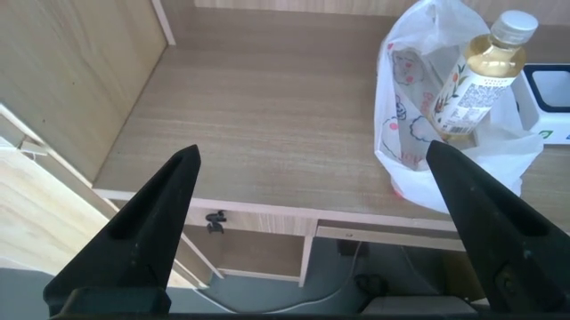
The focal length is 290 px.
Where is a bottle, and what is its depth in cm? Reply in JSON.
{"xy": [492, 61], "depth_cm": 32.9}
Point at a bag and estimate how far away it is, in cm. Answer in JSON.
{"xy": [434, 29], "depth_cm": 47.4}
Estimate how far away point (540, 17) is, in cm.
59.4
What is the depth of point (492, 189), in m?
0.096
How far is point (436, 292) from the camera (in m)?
0.958
